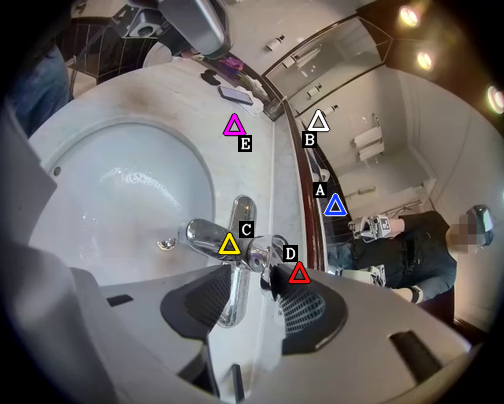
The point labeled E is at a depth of 0.367 meters.
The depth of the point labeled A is 1.479 meters.
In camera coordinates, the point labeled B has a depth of 0.981 meters.
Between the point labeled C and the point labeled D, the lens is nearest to the point labeled D.
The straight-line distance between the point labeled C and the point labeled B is 1.423 meters.
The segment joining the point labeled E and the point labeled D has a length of 0.453 meters.
